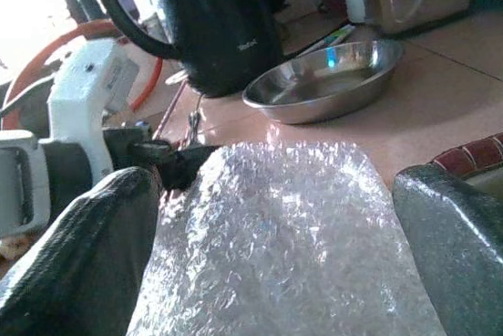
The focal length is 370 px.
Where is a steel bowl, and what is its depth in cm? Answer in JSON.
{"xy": [323, 85], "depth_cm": 40.7}
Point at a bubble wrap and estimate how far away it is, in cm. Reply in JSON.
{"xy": [281, 283], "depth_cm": 11.4}
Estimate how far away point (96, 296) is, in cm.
6.1
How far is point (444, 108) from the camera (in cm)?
28.2
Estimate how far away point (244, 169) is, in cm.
18.6
